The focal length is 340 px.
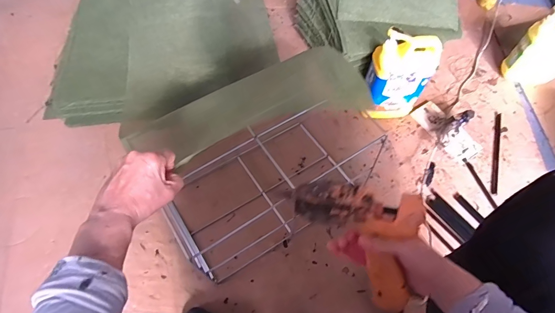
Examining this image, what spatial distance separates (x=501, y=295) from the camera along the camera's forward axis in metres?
0.38

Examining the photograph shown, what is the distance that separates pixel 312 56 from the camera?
86.9 cm

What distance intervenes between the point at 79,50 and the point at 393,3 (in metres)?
0.95

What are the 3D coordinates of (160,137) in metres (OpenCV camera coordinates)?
(-0.248, -0.039, 0.712)

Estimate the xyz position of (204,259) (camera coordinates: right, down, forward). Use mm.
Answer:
(-168, 237, 778)

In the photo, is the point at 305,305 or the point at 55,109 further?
the point at 55,109

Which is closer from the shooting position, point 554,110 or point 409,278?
point 409,278

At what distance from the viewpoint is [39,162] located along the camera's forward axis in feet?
3.00

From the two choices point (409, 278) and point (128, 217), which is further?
point (409, 278)

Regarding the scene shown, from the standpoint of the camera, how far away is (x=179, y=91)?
0.96 m

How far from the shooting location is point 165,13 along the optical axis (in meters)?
1.13

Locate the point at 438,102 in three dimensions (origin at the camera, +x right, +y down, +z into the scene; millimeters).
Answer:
(480, -161, 1003)

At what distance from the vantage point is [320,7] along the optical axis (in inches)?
37.47

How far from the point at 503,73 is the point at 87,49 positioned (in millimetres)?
1293

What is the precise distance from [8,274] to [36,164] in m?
0.28

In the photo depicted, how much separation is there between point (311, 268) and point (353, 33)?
1.949 ft

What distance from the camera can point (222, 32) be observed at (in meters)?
1.09

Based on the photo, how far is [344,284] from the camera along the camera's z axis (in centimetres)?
75.6

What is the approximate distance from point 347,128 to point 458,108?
34.9 cm

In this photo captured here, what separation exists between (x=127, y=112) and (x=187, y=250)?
403 mm

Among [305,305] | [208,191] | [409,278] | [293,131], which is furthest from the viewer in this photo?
[293,131]

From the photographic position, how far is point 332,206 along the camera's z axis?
418 millimetres

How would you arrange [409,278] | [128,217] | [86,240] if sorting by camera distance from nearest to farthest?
[86,240], [128,217], [409,278]
